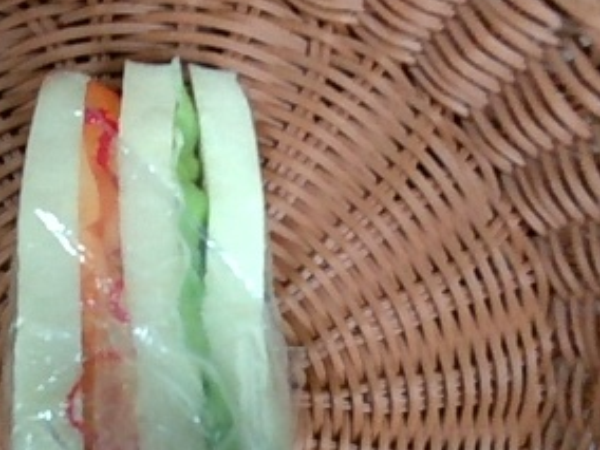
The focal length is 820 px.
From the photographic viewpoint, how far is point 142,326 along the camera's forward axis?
14.8 centimetres

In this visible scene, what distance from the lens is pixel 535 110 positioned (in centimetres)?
19.2

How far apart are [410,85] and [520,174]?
35 mm

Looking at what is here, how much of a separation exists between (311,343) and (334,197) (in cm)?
3.9

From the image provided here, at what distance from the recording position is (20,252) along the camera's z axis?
156 millimetres

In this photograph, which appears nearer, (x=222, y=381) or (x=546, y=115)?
(x=222, y=381)

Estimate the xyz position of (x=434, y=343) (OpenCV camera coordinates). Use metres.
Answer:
(0.035, 0.031, 0.219)

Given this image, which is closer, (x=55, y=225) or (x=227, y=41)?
(x=55, y=225)

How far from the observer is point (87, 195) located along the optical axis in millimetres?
159

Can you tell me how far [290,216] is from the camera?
0.682 feet

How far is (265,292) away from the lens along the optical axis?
0.16m

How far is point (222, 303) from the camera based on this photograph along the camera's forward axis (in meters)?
0.16

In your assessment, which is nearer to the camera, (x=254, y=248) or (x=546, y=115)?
(x=254, y=248)

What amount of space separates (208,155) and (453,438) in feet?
0.36

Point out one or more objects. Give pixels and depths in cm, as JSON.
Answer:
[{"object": "basket", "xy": [544, 286], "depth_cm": 22.2}, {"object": "sandwich", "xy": [142, 391], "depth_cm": 14.2}]

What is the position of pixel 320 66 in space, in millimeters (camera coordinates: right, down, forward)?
(4, -39, 206)

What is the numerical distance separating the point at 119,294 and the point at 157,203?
0.82 inches

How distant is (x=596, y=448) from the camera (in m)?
0.22
